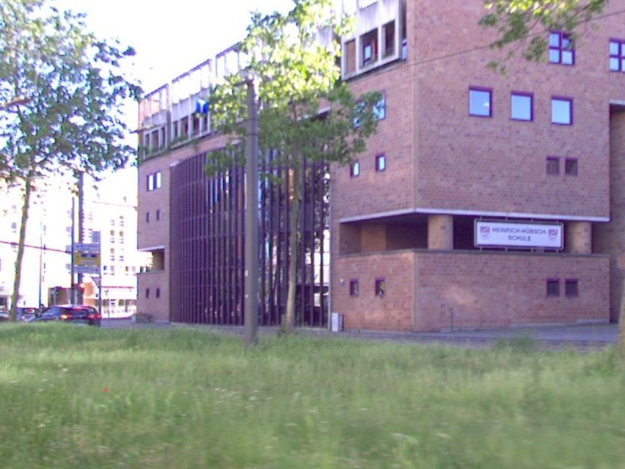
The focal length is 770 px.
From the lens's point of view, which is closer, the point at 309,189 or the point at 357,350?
the point at 357,350

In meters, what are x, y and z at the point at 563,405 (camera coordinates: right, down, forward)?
(3.16, 2.09, 9.37)

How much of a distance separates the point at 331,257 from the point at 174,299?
17.3m

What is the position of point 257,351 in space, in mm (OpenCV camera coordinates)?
(-1344, 2841, 19331)

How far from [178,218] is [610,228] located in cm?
3021

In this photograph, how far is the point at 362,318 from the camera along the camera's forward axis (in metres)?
42.6

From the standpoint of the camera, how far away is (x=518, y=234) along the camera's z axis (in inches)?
1625

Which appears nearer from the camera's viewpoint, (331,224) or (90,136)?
(90,136)

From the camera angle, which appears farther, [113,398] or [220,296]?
[220,296]

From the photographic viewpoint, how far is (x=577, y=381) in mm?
10756

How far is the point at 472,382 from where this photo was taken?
1267cm

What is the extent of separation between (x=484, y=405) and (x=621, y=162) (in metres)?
39.0

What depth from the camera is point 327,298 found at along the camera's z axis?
45.2 m

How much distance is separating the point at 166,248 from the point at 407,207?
3173 cm

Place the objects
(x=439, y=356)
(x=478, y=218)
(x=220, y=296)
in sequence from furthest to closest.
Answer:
1. (x=220, y=296)
2. (x=478, y=218)
3. (x=439, y=356)

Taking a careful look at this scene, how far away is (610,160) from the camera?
45262mm

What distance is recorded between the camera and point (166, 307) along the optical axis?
66.1 m

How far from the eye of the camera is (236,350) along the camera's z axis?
2036cm

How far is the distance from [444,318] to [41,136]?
20686 millimetres

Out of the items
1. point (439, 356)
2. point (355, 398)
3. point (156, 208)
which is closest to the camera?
point (355, 398)

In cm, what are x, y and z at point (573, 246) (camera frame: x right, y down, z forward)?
(1477, 62, 4262)

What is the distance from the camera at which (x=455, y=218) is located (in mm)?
41736

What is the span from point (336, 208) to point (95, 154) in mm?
16648
